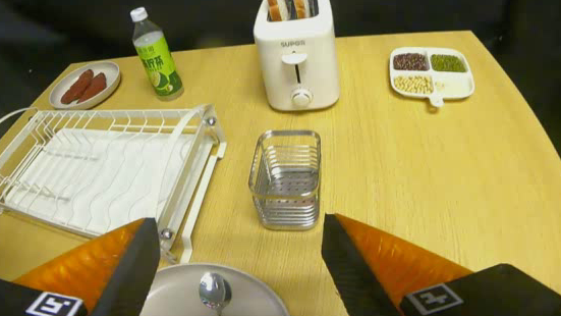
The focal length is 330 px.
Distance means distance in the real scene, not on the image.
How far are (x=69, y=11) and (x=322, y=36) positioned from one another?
79.6cm

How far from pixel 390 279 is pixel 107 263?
95 mm

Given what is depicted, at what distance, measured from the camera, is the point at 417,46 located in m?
0.624

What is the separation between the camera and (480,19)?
741 millimetres

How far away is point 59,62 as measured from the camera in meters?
0.906

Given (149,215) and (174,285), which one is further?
(149,215)

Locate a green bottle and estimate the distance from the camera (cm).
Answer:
(155, 58), 55.1 cm

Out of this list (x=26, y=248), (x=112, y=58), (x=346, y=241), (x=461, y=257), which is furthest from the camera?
(x=112, y=58)

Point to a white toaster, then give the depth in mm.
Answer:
[296,53], 447 mm

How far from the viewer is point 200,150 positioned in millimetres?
473

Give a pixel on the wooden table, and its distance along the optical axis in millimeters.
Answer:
[457,190], 383 millimeters

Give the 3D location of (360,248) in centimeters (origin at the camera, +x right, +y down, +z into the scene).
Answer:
(3.1, 4.1, 12.3)

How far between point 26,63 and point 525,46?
5.254ft

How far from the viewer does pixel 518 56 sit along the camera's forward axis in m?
0.745

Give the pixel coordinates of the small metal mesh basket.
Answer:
(286, 179)

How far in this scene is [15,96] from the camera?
919 mm

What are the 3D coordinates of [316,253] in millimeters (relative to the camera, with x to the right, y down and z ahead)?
(42, 124, 362)

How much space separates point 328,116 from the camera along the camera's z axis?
522 millimetres

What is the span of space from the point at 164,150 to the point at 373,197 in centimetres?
32.6

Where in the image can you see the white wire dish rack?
[95,164]

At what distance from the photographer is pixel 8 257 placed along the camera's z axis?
38.4cm

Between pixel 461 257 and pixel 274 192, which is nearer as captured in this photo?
pixel 461 257
